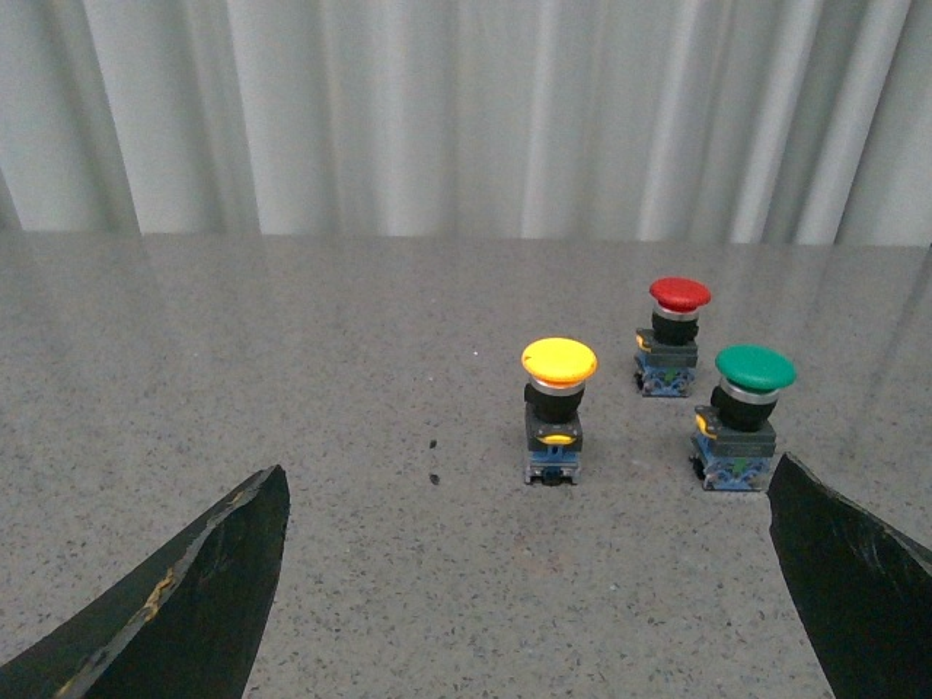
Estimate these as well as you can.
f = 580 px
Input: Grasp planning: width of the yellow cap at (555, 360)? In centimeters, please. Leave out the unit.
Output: 3.8
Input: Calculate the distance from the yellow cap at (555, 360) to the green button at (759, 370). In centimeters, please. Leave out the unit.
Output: 10.3
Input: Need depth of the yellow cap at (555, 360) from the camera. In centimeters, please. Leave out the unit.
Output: 29.5
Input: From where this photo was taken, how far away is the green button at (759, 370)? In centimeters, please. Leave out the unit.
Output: 29.2
